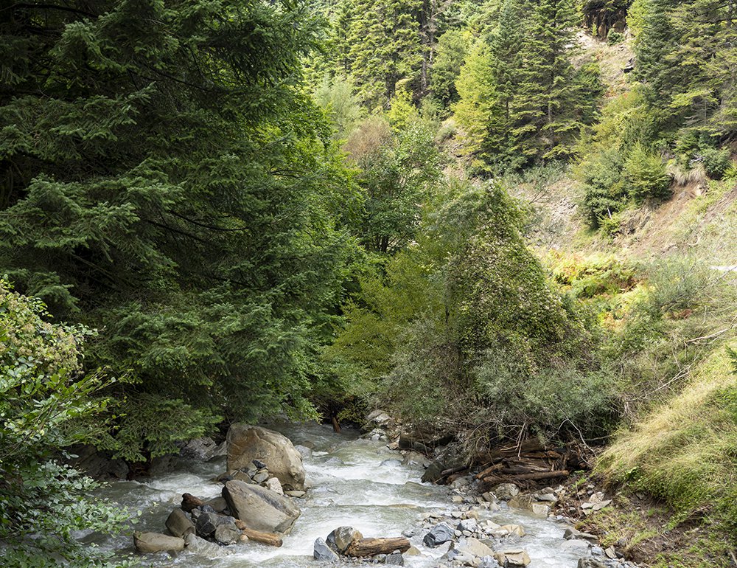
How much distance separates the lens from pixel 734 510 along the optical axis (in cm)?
570

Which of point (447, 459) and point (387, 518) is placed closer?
point (387, 518)

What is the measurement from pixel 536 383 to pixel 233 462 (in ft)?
17.4

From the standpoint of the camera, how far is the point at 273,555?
6418mm

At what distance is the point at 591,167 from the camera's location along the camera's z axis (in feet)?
81.7

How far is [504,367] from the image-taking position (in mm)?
9570

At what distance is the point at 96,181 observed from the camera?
246 inches

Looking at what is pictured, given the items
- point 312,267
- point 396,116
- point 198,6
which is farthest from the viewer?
point 396,116

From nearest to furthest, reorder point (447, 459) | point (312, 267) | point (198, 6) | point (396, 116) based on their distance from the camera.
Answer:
point (198, 6)
point (312, 267)
point (447, 459)
point (396, 116)

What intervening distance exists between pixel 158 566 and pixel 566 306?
849 centimetres

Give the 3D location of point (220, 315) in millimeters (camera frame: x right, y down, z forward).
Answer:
(-1756, 372, 6395)

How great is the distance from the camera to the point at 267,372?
6.65 metres

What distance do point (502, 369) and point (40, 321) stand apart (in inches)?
296

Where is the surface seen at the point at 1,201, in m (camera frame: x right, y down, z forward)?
(-4.58, -1.03, 6.71)

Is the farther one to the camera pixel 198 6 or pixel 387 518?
pixel 387 518

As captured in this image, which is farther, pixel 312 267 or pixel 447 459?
pixel 447 459

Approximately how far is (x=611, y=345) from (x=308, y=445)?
7038 millimetres

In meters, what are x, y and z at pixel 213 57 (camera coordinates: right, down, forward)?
(-2.21, -3.23, 7.66)

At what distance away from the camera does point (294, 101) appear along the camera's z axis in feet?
29.1

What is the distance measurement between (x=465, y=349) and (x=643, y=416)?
3.41 m

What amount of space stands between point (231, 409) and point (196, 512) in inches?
56.5

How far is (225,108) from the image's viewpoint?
7.32m

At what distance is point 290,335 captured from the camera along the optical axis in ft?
20.5
